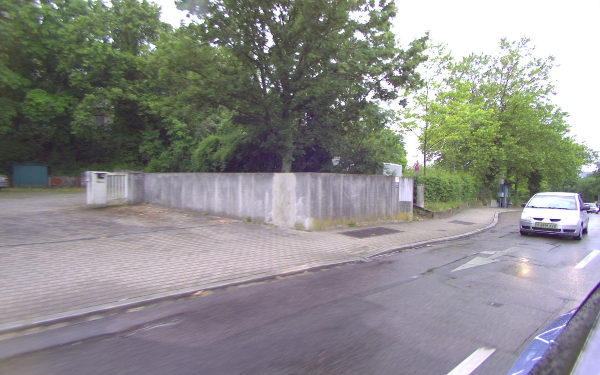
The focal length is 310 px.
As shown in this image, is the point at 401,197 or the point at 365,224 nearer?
the point at 365,224

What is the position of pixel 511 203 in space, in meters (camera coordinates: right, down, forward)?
(24.09, 2.07, 34.73)

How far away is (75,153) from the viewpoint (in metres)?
28.5

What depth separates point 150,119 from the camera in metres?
29.8

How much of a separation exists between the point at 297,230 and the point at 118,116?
22.6 m

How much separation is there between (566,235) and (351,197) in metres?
7.37

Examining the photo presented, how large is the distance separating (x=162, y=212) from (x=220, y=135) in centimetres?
1400

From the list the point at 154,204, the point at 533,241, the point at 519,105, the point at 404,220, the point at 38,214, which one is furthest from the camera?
the point at 519,105

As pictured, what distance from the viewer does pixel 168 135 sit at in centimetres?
2967

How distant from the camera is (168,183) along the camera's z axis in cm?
1160

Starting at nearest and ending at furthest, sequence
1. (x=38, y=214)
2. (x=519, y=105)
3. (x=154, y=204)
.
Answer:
(x=38, y=214) → (x=154, y=204) → (x=519, y=105)

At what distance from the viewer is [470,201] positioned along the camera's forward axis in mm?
24269

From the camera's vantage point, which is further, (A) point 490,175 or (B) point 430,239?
(A) point 490,175

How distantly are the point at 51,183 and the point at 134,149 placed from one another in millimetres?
7426

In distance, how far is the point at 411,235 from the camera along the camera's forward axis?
9.27m

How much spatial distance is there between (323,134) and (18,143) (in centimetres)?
2857

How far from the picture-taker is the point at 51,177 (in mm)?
26375

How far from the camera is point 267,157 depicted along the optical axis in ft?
61.6

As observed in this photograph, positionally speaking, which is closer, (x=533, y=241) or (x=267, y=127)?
(x=533, y=241)

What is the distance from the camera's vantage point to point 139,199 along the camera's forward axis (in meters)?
11.9

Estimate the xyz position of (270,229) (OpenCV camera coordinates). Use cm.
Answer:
(-74, 129, 912)

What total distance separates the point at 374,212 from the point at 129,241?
8025mm

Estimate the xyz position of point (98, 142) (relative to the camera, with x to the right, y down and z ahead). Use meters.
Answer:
(-21.24, -4.32, 33.44)
